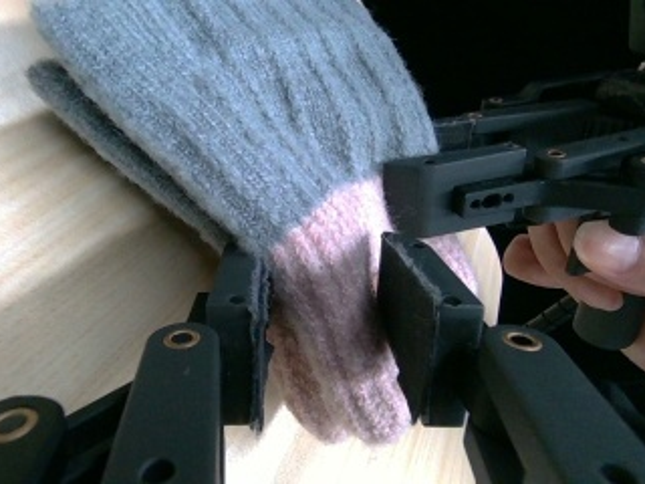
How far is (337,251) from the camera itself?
0.096m

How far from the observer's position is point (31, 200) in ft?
0.301

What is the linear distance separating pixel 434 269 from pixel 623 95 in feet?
0.423

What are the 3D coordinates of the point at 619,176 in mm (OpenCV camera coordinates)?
(83, -18, 129)

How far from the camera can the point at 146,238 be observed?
111 mm

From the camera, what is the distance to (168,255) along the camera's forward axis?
4.54 inches

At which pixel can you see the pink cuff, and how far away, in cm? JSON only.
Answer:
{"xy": [327, 343], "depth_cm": 8.9}

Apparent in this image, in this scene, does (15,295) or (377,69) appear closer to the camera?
(15,295)

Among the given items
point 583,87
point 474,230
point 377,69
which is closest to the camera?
point 377,69

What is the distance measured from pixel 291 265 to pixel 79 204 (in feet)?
0.180

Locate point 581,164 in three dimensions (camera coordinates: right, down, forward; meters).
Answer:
(0.071, -0.021, 0.126)

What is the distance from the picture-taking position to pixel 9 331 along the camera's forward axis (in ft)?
0.267

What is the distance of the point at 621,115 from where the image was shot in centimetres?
16.1

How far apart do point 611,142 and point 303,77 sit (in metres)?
0.091

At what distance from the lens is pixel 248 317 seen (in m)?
0.069

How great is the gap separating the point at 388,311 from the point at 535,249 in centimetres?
13.0

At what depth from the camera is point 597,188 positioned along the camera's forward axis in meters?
0.123

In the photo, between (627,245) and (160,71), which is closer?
(160,71)
